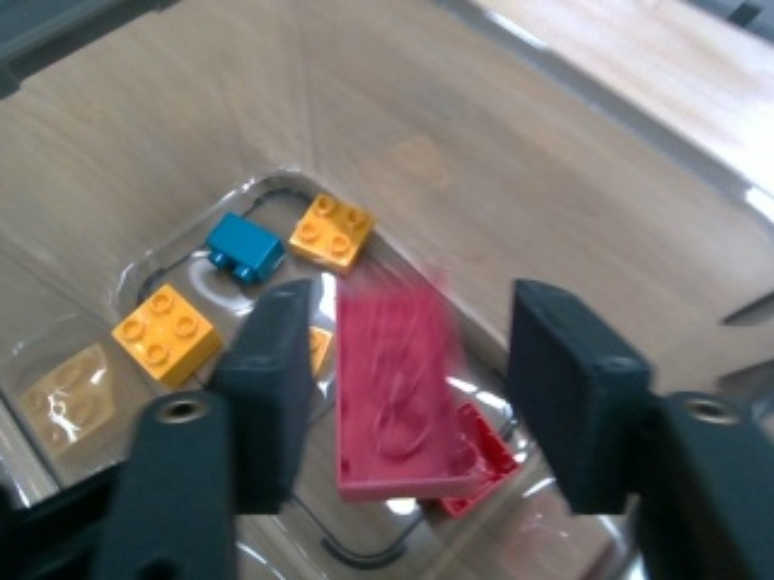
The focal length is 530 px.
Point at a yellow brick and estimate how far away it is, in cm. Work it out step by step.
Location: (165, 334)
Edge pixels: (141, 307), (197, 367)
Span in the image = √((197 − 141)² + (367 − 307)²) = 82 px
Actual span ≈ 3.5 cm
Depth = focal length × actual span ÷ span in the image = 530 × 3.5 ÷ 82 = 22.6 cm
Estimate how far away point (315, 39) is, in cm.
21.9
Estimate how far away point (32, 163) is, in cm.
20.4
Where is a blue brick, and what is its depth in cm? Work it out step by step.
Location: (247, 250)
Edge pixels: (214, 231), (274, 268)
Span in the image = √((274 − 214)² + (268 − 231)²) = 70 px
Actual span ≈ 3.3 cm
Depth = focal length × actual span ÷ span in the image = 530 × 3.3 ÷ 70 = 25.0 cm
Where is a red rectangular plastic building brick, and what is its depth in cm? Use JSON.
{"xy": [497, 465], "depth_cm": 19.9}
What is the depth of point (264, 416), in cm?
7.3
